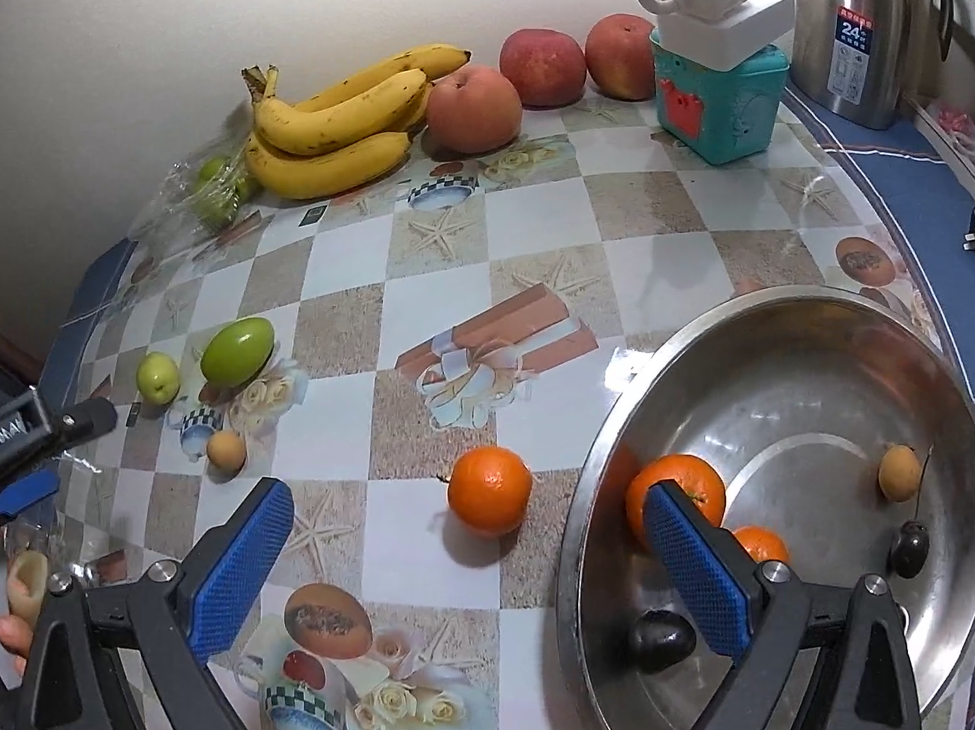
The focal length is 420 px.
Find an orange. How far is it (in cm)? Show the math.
Pixel: (491, 480)
Endpoints: (450, 477), (528, 503)
Span in pixels = sqrt((528 - 450)^2 + (503 - 477)^2) = 82 px
Physical span: about 3.1 cm
Depth = focal length * physical span / span in pixels = 420 * 3.1 / 82 = 15.9 cm
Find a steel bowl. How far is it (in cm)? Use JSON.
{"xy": [791, 387], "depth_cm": 15.4}
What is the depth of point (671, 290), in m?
0.20
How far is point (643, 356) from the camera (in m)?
0.19
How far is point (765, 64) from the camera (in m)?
0.15
